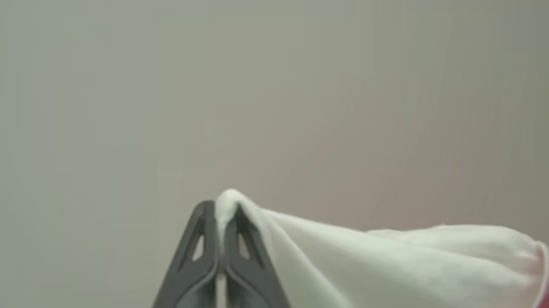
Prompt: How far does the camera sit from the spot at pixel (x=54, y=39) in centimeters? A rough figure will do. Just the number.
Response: 24

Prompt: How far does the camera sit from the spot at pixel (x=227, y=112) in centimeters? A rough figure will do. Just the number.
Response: 28

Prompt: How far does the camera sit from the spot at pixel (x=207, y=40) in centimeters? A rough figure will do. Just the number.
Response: 27

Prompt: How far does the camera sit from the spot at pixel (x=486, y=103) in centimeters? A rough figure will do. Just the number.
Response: 34

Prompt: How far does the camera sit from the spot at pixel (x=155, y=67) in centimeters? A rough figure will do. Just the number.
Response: 26

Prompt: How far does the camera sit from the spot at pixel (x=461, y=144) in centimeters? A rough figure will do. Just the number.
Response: 34

